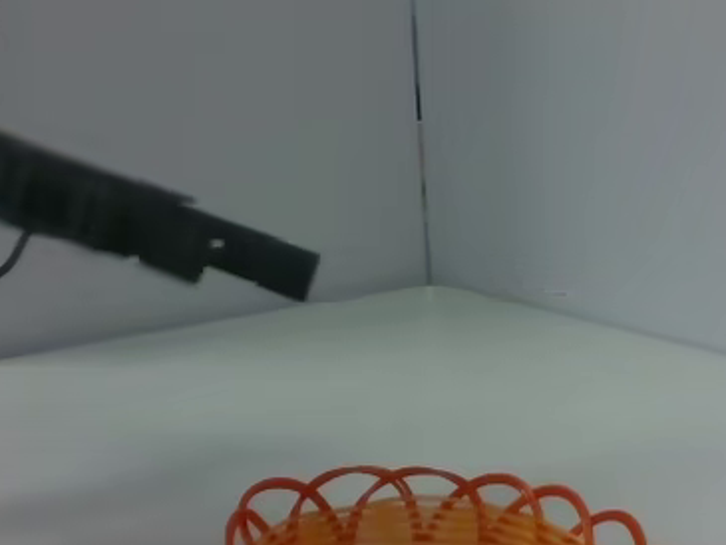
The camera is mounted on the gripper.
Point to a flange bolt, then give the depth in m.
I don't see a flange bolt.

Where in the image can you see the table?
(412, 384)

